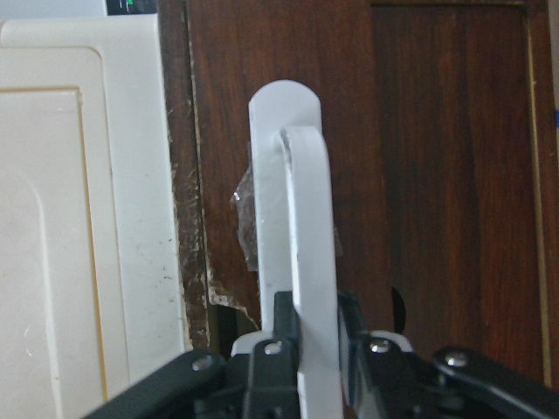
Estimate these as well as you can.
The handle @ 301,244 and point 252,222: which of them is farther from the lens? point 252,222
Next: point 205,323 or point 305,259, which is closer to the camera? point 305,259
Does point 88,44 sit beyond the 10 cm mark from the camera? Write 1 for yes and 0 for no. 1
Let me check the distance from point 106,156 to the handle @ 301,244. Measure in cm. 11.4
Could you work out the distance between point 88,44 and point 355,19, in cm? 12.9
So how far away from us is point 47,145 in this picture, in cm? 19.3
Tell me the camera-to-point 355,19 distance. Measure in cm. 20.1
